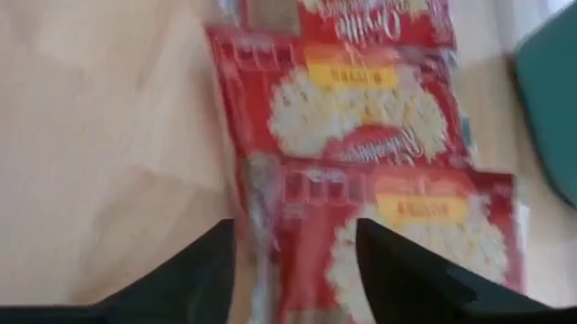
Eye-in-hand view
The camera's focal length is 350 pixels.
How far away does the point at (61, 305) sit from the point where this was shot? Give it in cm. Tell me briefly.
Estimated at 11.0 centimetres.

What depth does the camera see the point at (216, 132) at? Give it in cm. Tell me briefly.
About 15.9 centimetres.

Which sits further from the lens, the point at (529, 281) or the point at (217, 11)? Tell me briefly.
The point at (529, 281), I'd say.

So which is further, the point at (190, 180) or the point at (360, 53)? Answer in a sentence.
The point at (360, 53) is the farther one.

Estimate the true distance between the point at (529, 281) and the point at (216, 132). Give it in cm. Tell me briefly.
Looks like 22.0 centimetres.

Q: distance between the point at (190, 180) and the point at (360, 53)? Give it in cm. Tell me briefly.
Best guess: 11.7 centimetres.

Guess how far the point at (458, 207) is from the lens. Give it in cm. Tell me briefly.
Close to 18.4 centimetres.

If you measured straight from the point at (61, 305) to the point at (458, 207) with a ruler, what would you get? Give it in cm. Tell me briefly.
Close to 18.1 centimetres.

